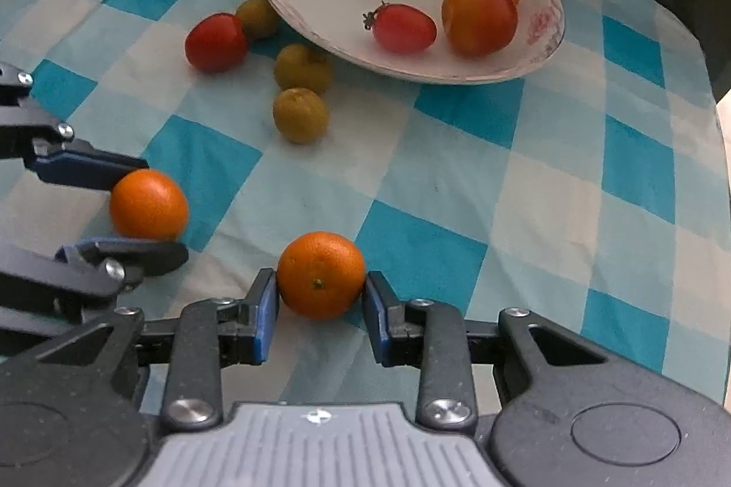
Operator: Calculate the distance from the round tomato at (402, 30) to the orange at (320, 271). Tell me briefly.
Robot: Just about 140 mm.
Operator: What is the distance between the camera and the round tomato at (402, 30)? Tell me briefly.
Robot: 214 mm, roughly.
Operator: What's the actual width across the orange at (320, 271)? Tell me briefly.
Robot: About 28 mm across.
